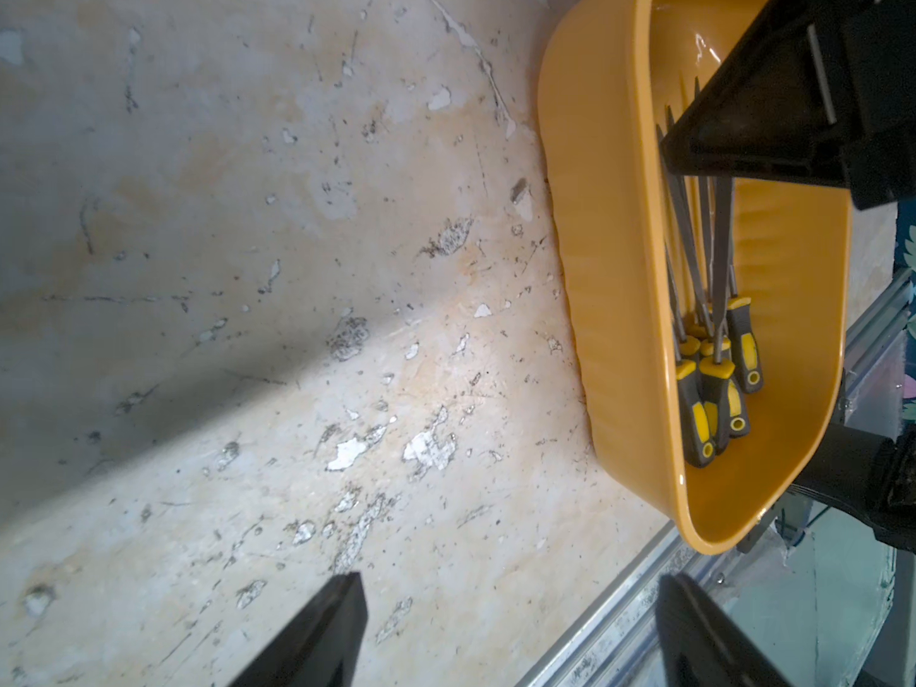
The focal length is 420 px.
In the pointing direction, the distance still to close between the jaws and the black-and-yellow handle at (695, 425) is 14 centimetres.
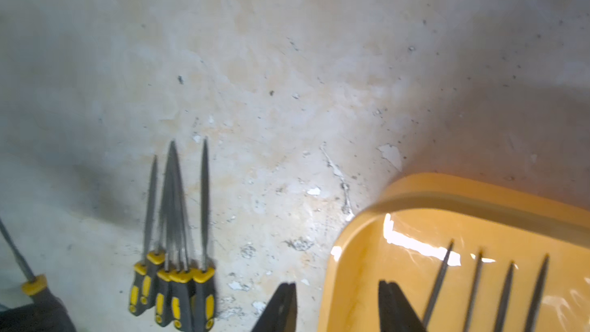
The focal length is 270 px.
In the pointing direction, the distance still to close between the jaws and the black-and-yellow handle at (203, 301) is 10 centimetres.
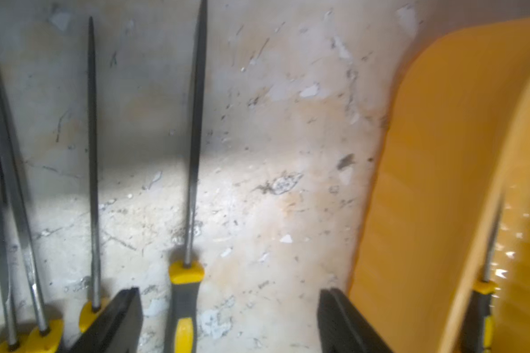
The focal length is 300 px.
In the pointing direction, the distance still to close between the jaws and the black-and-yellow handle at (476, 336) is 6 centimetres.
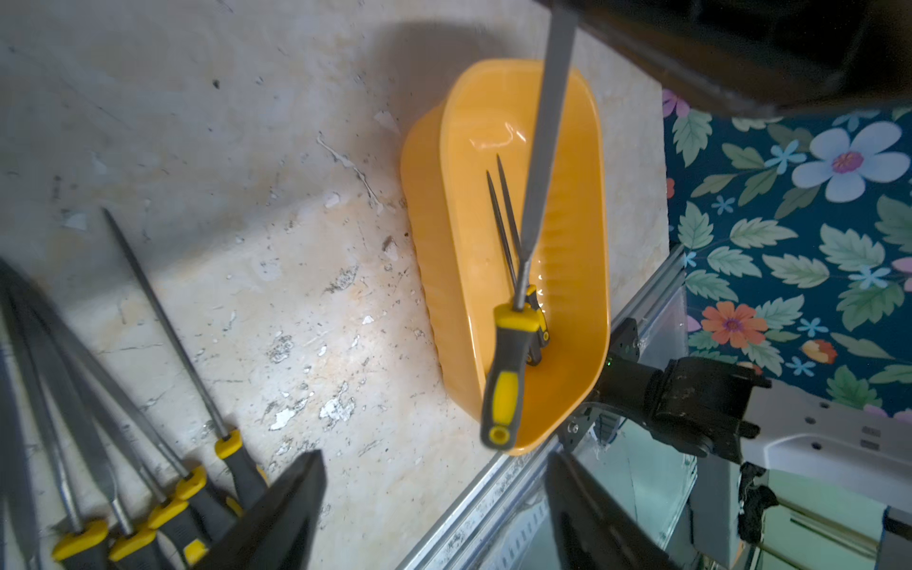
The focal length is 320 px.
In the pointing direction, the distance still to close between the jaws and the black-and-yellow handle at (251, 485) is 5 centimetres.
